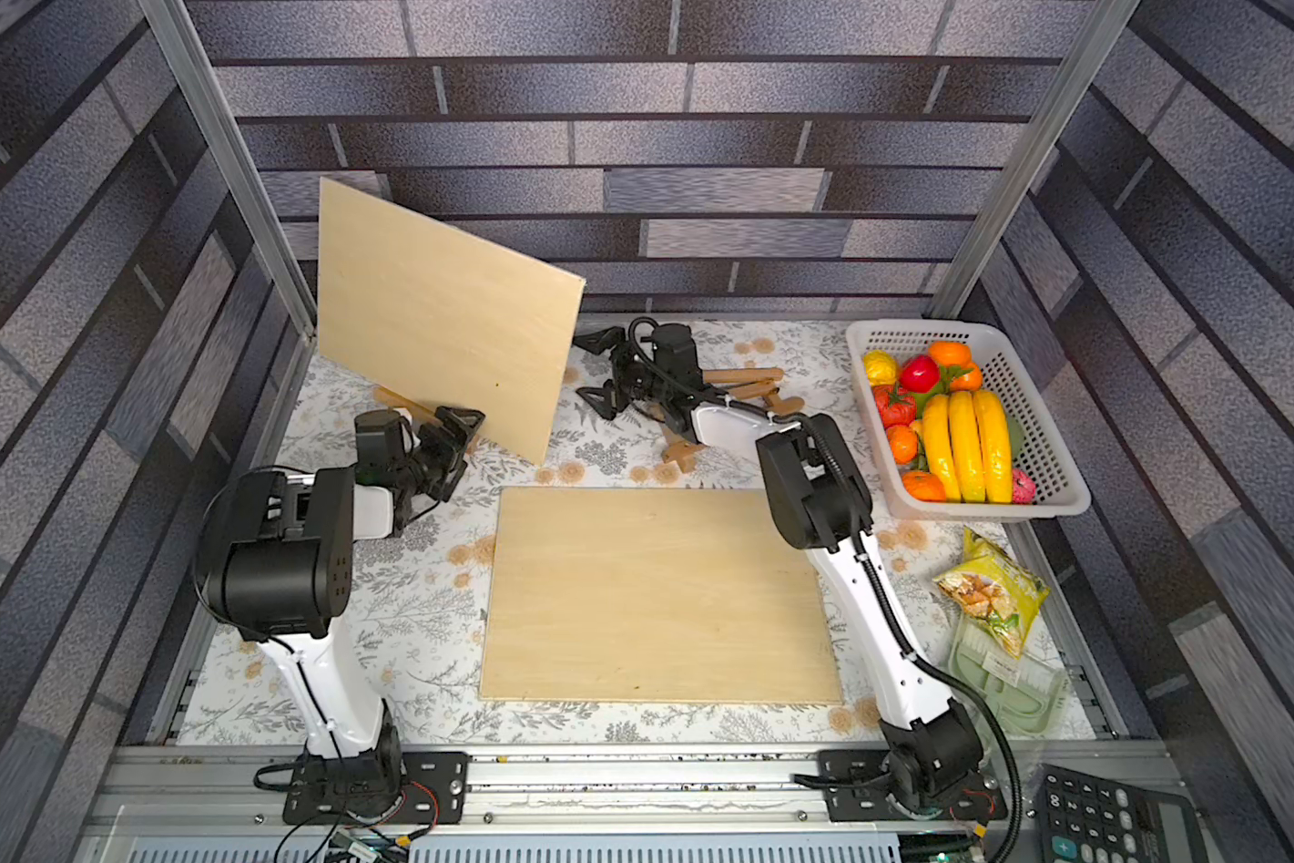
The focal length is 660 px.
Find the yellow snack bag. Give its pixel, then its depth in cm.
(989, 584), 85.6 cm
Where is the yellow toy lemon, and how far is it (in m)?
(881, 370), 1.065 m
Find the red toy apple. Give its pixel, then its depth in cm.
(920, 374), 101.5 cm
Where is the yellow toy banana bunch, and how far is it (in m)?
(966, 435), 0.954 m
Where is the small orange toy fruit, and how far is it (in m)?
(903, 440), 0.995 m
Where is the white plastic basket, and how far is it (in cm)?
(958, 431), 96.3 cm
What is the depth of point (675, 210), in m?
1.108
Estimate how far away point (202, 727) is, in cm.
79.8
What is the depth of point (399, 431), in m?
0.836
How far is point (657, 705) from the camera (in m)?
0.816
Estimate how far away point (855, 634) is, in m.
0.709
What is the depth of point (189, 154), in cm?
92.7
